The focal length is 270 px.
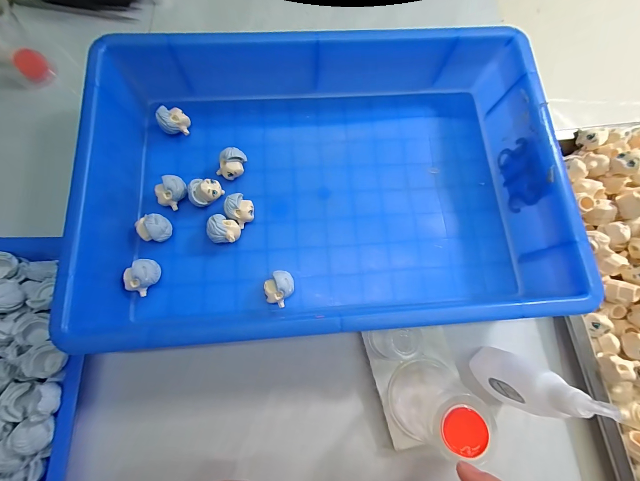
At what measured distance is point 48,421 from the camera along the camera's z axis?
190 millimetres

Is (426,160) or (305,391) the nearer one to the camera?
(305,391)

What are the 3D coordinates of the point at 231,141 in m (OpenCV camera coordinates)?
(-0.088, -0.098, 0.273)

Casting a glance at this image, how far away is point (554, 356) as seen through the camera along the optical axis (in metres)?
0.242

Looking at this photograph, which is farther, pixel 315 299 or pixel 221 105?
pixel 221 105

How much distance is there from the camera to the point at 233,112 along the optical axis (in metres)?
0.286

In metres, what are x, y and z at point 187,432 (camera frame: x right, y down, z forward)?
(-0.109, 0.157, 0.226)

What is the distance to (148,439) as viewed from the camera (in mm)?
224

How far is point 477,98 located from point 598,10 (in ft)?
0.934

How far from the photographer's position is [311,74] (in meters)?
0.265

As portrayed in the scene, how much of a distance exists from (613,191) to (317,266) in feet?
0.915

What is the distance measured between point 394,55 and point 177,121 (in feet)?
0.695

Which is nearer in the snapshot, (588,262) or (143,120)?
(588,262)

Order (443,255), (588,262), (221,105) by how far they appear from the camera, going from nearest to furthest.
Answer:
(588,262), (443,255), (221,105)

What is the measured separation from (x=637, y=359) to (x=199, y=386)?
352 millimetres

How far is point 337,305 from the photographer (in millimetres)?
242

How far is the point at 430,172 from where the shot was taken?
0.273 metres

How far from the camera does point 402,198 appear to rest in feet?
0.878

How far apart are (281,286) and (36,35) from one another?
1.198 ft

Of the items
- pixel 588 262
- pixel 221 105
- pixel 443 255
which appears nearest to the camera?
pixel 588 262

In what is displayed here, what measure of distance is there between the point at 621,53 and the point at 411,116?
0.396m

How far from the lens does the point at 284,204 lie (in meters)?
0.261

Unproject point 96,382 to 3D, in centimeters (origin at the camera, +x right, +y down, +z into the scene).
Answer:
(-18.5, 11.7, 22.7)
